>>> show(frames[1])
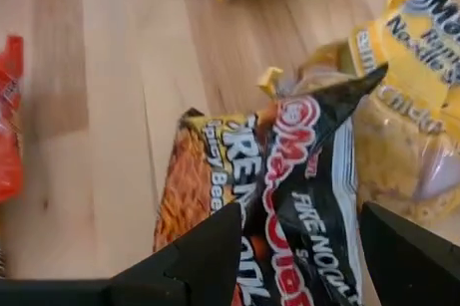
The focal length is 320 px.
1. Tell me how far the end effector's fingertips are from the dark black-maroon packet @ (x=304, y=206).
1.5 centimetres.
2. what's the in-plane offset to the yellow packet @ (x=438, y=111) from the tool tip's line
6.9 centimetres to the right, 2.5 centimetres up.
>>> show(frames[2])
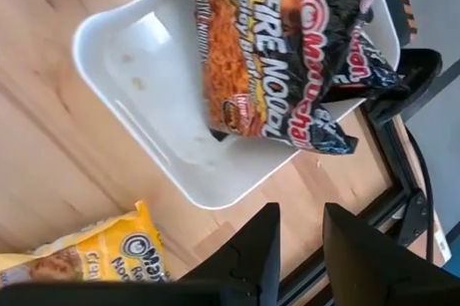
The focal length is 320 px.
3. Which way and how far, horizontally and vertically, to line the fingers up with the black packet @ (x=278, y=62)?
0.7 centimetres to the left, 4.4 centimetres up.
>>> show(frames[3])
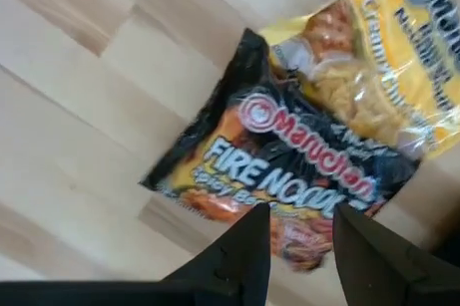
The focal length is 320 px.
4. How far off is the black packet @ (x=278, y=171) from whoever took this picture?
19.2 centimetres.
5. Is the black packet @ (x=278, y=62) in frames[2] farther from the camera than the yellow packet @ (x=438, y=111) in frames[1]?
Yes.
